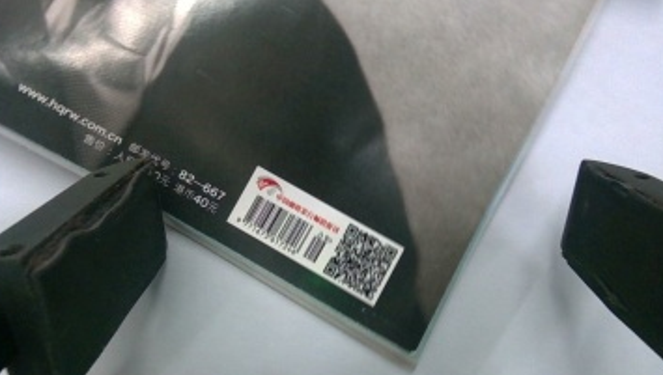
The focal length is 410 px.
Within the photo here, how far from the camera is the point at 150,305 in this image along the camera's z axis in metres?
0.110

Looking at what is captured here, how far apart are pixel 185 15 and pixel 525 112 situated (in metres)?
0.102

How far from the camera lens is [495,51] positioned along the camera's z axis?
0.387ft

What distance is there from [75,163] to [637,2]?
0.610 ft

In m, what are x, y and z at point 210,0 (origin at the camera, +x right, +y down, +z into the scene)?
(-0.035, -0.055, 0.117)

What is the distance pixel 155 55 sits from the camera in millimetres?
113

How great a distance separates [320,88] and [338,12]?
2.4 cm

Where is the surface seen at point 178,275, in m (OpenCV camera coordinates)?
(-0.042, 0.024, 0.112)

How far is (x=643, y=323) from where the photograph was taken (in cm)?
6.6

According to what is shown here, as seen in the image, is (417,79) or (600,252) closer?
(600,252)

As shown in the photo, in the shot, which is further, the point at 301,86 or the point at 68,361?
the point at 301,86

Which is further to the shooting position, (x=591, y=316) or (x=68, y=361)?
(x=591, y=316)

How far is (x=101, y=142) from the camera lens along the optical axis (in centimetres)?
10.9

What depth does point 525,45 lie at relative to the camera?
119mm

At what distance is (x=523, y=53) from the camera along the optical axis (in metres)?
0.119

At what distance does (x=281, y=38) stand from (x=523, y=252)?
0.092m

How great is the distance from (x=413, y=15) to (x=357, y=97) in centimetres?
3.0

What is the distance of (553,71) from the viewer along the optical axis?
0.390ft

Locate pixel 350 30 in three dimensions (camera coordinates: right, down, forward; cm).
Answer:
(0.5, -4.6, 11.7)

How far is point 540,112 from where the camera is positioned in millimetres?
117
